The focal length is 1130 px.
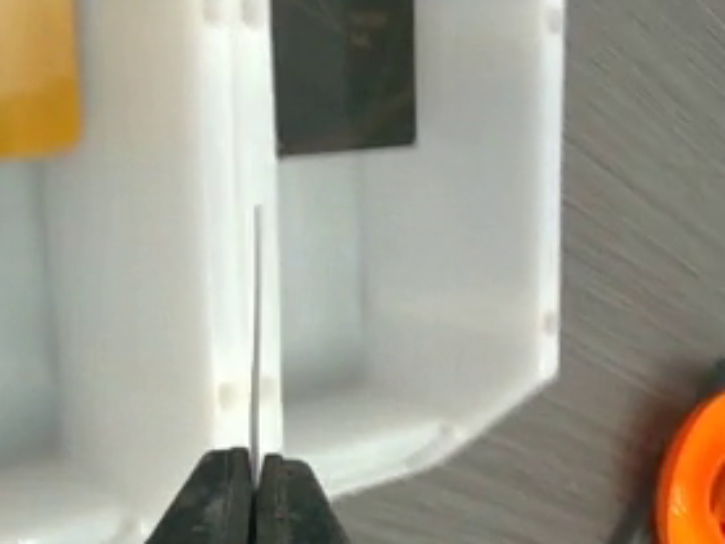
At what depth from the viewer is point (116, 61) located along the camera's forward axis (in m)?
0.28

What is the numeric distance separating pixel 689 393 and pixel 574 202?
5.44 inches

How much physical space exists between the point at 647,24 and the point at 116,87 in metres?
0.30

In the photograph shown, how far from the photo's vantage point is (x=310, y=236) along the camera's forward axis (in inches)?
14.95

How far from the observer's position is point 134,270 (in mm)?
281

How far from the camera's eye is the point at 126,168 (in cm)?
27.7

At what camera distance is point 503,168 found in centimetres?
34.7

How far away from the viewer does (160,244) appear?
0.890 ft

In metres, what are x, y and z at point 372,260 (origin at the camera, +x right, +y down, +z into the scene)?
(0.003, -0.004, 0.393)

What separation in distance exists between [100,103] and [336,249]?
126mm

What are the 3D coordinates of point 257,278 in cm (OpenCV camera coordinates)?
(-2.5, 0.2, 26.8)

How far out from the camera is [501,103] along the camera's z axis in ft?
1.13

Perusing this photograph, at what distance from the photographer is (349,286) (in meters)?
0.40

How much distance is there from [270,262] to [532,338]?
109 mm

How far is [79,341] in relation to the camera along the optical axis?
1.007 ft

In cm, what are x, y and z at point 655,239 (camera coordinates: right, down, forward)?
(13.1, -1.4, 52.6)

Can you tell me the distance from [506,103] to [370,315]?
0.308ft

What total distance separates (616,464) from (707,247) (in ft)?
0.38
